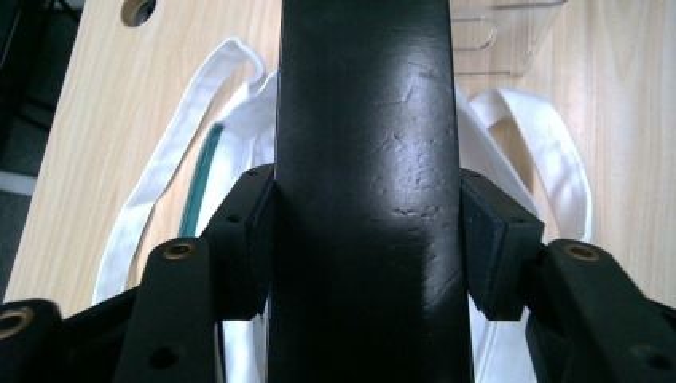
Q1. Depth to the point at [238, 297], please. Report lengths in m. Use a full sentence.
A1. In this image, the depth of the point at [238, 297] is roughly 0.079 meters.

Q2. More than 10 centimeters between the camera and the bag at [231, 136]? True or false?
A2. True.

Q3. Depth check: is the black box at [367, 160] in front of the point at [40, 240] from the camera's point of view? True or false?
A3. True.

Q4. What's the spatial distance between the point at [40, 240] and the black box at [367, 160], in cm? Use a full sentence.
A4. Measured in 3D, the distance from the point at [40, 240] to the black box at [367, 160] is 41.6 centimeters.

